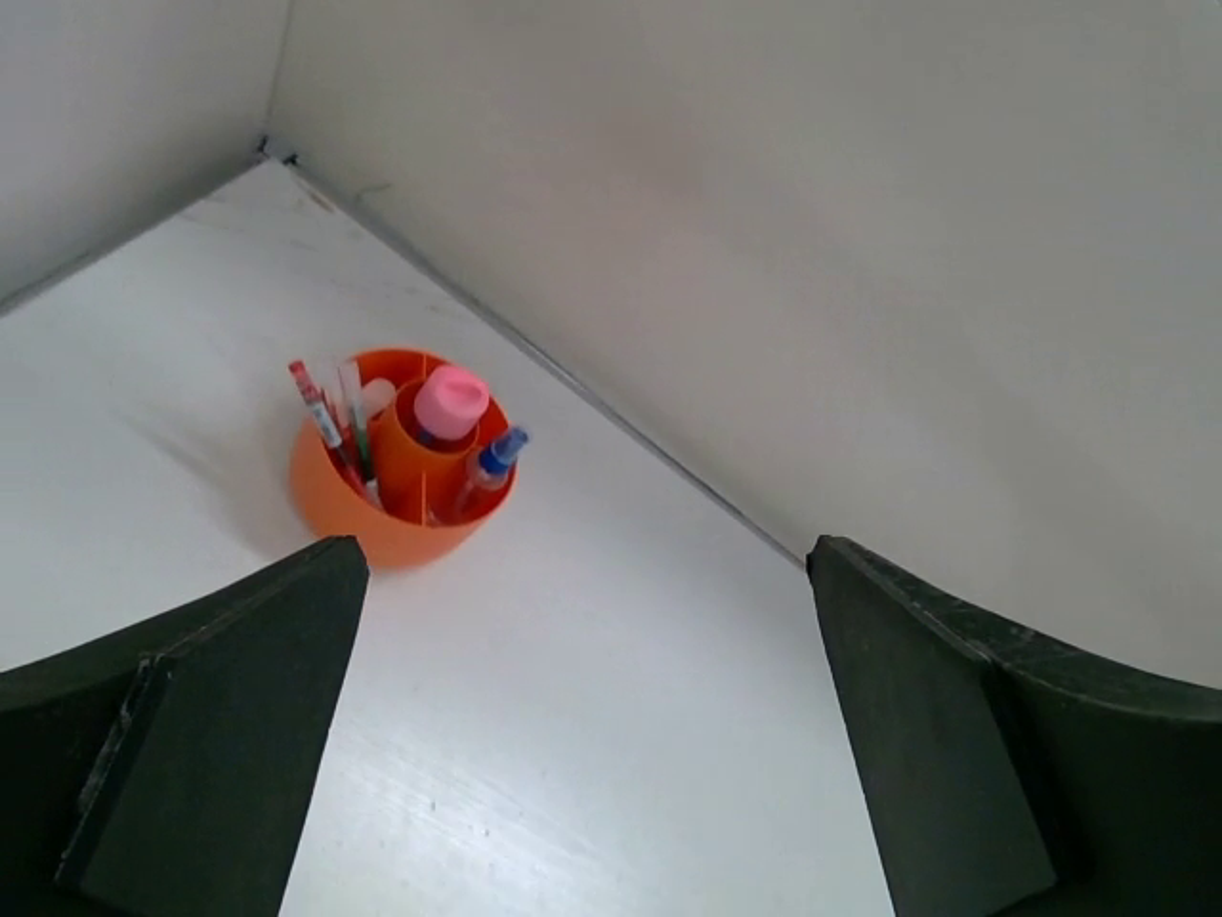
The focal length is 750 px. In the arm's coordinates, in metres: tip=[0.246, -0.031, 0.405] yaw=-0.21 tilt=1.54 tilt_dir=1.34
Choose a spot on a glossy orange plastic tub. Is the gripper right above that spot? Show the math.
Glossy orange plastic tub: pixel (422, 476)
Going straight down, the gripper lands at: (193, 854)
Error right in the picture: about 0.057 m
Error up in the picture: about 0.223 m
Picture right, in the arm's axes = (cos(yaw), sin(yaw)) = (cos(-0.21), sin(-0.21)) = (0.978, -0.208)
Picture up, in the arm's axes = (-sin(yaw), cos(yaw)) = (0.208, 0.978)
Move = error right * picture right + error up * picture up = 0.057 * (0.978, -0.208) + 0.223 * (0.208, 0.978) = (0.102, 0.206) m
Goal = tip + move = (0.246, -0.031) + (0.102, 0.206) = (0.348, 0.175) m
Distance to move = sqrt(0.102^2 + 0.206^2) = 0.230 m
Lined up (within 0.02 m)? 0.230 >= 0.02, so no
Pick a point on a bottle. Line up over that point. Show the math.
Bottle: pixel (489, 467)
Going straight down, the gripper lands at: (193, 854)
Error right in the picture: about 0.095 m
Error up in the picture: about 0.233 m
Picture right, in the arm's axes = (cos(yaw), sin(yaw)) = (cos(-0.21), sin(-0.21)) = (0.978, -0.208)
Picture up, in the arm's axes = (-sin(yaw), cos(yaw)) = (0.208, 0.978)
Move = error right * picture right + error up * picture up = 0.095 * (0.978, -0.208) + 0.233 * (0.208, 0.978) = (0.141, 0.208) m
Goal = tip + move = (0.246, -0.031) + (0.141, 0.208) = (0.387, 0.177) m
Distance to move = sqrt(0.141^2 + 0.208^2) = 0.251 m
Lined up before moving (within 0.02 m)? 0.251 >= 0.02, so no
